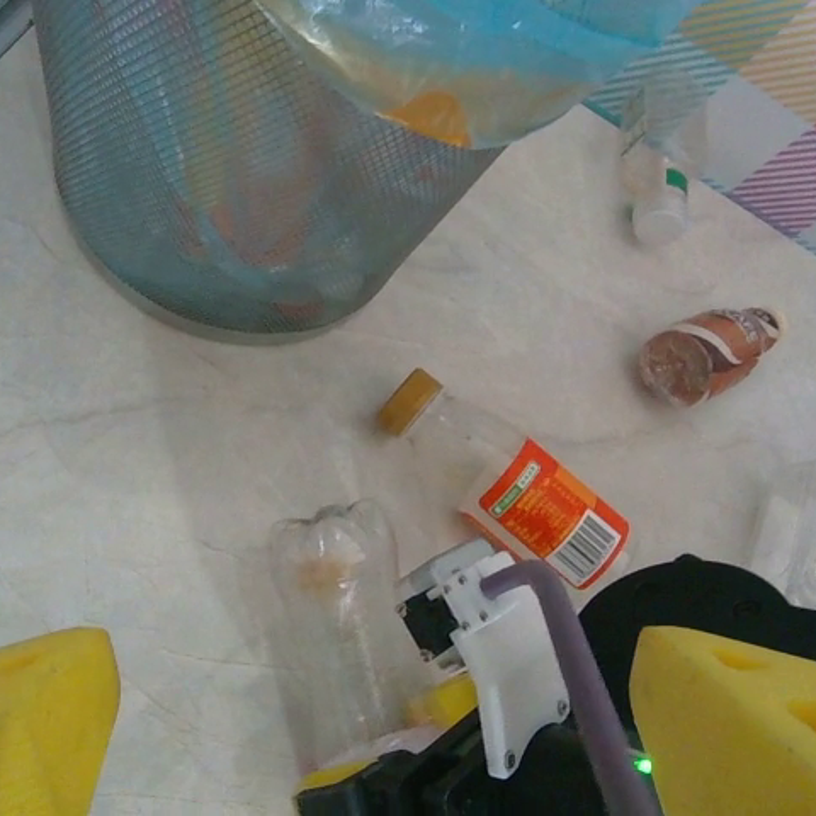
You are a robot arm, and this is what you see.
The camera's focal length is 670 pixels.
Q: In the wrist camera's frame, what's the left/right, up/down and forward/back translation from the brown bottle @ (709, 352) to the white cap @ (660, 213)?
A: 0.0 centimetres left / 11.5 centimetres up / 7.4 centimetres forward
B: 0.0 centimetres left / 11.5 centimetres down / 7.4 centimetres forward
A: A
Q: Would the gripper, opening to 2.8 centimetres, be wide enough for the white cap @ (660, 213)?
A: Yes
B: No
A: B
